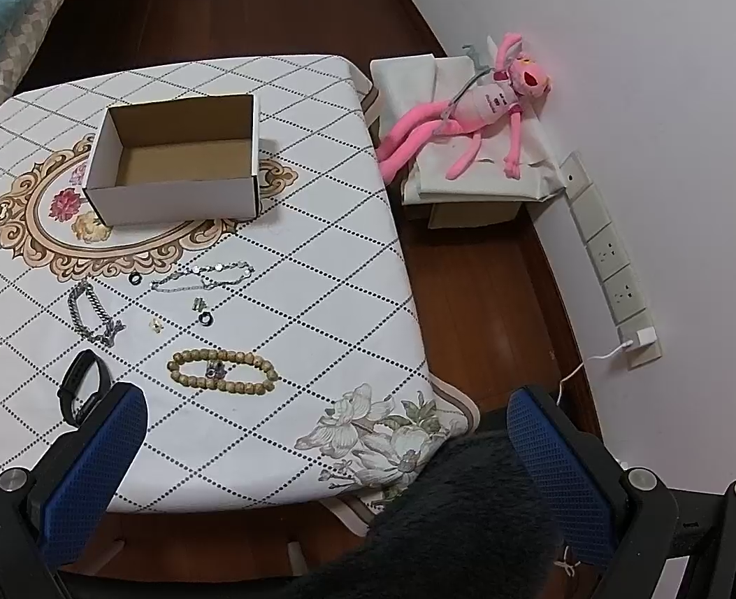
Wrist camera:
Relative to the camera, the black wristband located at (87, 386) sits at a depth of 339 millimetres.
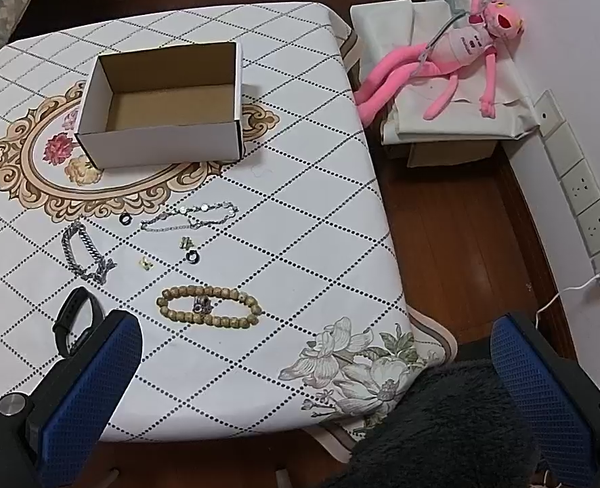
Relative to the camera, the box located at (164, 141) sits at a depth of 408 millimetres.
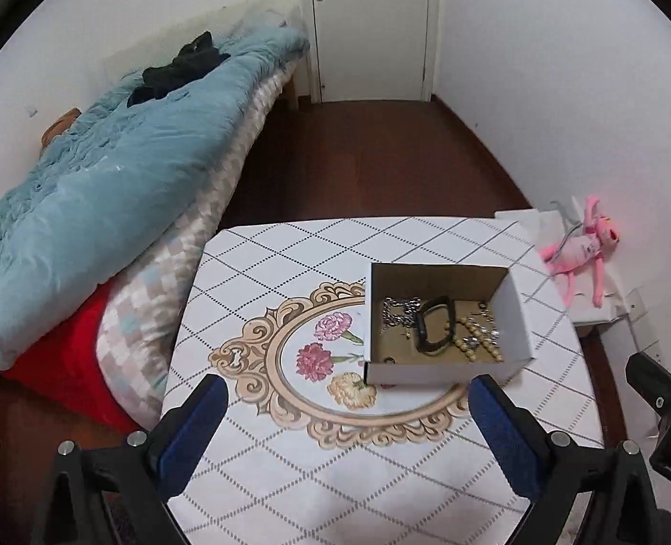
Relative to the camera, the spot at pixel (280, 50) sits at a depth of 1135 millimetres.
